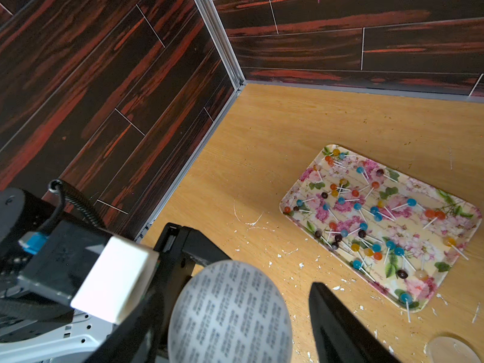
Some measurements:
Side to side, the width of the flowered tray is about 21.3 centimeters.
